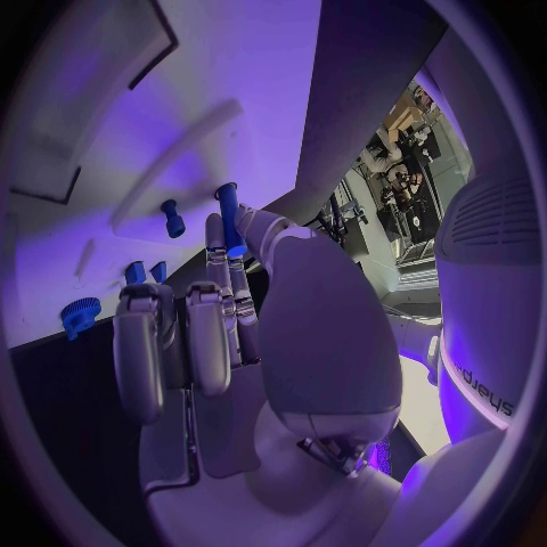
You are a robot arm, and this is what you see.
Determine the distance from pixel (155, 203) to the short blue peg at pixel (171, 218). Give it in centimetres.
1.5 centimetres.

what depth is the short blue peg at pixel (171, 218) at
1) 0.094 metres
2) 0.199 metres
1

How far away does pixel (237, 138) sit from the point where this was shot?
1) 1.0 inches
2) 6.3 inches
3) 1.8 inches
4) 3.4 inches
4

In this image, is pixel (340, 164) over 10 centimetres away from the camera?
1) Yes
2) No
1

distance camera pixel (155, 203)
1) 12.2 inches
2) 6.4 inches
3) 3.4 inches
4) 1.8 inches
3

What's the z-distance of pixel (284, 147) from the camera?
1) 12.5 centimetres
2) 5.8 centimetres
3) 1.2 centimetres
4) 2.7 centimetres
1

